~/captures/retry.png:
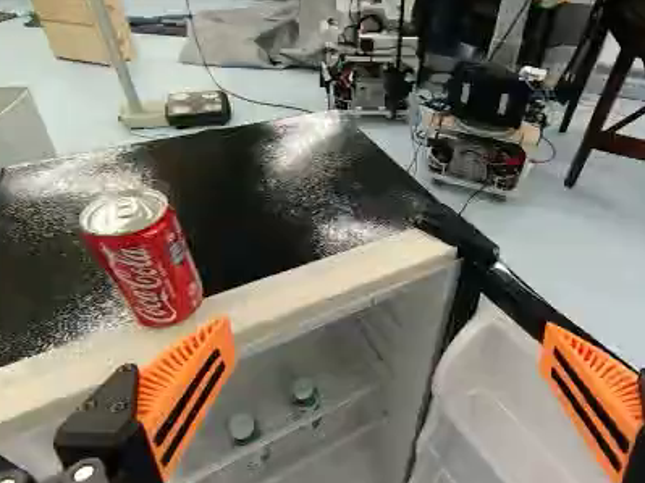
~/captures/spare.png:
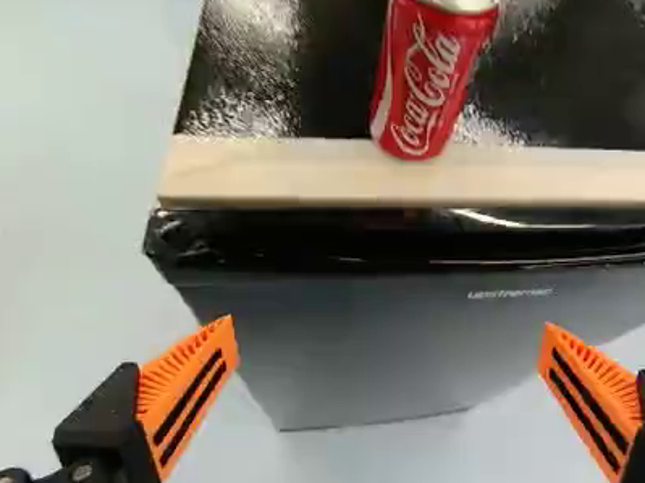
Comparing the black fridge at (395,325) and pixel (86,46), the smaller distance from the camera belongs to the black fridge at (395,325).
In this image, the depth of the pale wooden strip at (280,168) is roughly 0.3 m.
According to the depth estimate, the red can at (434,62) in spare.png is 0.2 m from the camera.
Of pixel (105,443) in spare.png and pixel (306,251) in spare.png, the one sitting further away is pixel (306,251) in spare.png.
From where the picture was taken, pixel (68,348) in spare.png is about 1.0 m away.
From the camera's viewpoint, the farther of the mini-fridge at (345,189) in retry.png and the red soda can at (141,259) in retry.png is the mini-fridge.
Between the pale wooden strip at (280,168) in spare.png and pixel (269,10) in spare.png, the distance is 0.2 m.
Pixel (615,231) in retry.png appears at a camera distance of 1.6 m.
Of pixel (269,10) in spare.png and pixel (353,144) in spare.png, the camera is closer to pixel (353,144) in spare.png.
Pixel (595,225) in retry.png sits 1.6 m from the camera.
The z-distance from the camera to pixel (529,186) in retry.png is 1.9 m.
